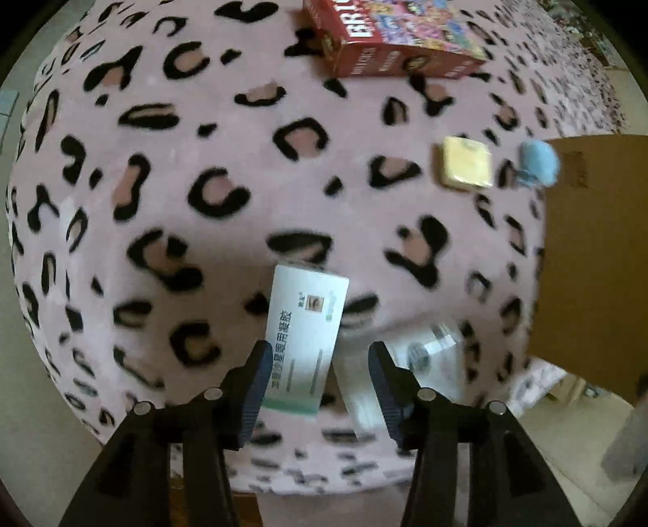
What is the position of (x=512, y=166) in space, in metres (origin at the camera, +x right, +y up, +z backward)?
(0.165, 0.093, -0.152)

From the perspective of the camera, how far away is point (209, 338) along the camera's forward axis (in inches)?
5.88

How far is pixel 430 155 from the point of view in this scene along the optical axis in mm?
146

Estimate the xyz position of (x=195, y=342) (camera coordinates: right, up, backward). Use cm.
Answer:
(-8.5, -4.6, -14.8)

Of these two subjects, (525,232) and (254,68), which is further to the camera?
(525,232)

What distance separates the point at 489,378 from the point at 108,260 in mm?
329

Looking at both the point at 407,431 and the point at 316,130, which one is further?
the point at 316,130

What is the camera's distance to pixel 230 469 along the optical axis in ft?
0.554

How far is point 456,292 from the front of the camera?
6.47 inches

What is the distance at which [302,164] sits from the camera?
0.140 m

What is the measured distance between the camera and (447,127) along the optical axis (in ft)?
0.469

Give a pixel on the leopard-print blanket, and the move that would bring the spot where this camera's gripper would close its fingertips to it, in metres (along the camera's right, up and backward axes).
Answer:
(211, 133), offset (-0.068, 0.122, 0.004)

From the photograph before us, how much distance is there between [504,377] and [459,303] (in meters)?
0.114

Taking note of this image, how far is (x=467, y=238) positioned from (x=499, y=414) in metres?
0.134

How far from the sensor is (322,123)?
0.448 feet

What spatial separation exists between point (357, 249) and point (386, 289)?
3.3 centimetres

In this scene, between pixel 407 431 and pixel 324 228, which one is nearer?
pixel 407 431

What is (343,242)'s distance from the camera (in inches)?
5.96
